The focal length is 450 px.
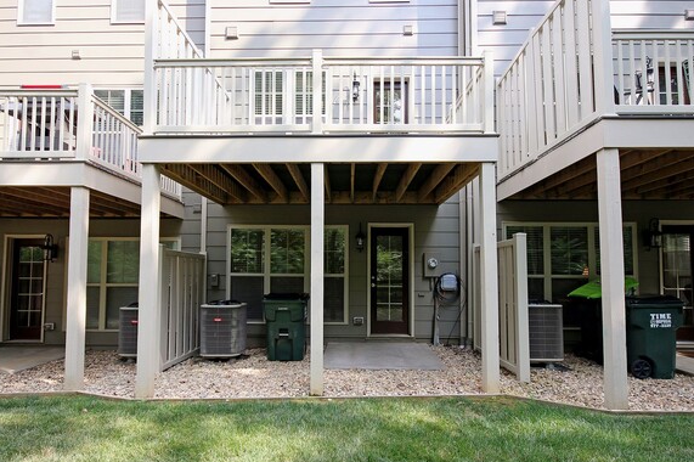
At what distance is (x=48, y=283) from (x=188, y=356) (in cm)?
299

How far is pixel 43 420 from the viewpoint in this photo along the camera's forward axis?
12.0 feet

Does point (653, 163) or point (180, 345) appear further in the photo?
point (180, 345)

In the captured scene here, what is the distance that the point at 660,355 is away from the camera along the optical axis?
533 centimetres

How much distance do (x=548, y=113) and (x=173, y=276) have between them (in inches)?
197

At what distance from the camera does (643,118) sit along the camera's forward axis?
4.16 meters

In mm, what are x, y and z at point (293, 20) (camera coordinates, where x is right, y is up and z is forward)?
(-897, 3514, 7515)

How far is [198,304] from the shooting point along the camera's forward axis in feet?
22.1

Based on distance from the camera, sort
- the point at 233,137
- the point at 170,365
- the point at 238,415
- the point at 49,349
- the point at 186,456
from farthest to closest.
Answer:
1. the point at 49,349
2. the point at 170,365
3. the point at 233,137
4. the point at 238,415
5. the point at 186,456

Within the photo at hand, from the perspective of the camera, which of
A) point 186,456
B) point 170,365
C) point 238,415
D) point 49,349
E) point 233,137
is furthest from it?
point 49,349

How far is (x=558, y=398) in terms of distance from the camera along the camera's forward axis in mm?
4546

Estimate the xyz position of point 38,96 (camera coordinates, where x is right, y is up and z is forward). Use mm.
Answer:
(-3444, 1497, 4945)

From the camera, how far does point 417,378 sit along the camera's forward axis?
523cm

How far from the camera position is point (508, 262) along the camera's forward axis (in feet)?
18.2

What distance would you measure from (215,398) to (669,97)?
5165 millimetres

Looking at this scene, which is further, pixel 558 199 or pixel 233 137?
pixel 558 199

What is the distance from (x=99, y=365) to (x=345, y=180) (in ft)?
13.9

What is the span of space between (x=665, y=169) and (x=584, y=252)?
2051 mm

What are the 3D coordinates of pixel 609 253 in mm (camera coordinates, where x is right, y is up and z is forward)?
(2313, -199, 4038)

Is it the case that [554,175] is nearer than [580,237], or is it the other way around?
[554,175]

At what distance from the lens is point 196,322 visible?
6.62m

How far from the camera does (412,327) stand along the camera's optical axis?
283 inches

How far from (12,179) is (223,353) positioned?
10.5 feet
